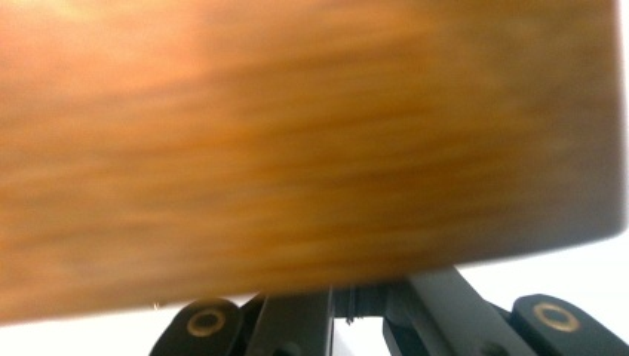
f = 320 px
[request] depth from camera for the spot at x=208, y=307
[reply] Maybe 2.4 in.
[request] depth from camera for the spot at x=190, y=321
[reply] Maybe 2.3 in.
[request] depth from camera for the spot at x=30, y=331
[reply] Maybe 5.0 in.
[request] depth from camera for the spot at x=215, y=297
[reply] Maybe 2.5 in.
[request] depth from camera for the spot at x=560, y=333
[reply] Maybe 2.1 in.
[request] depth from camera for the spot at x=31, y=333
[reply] Maybe 5.0 in.
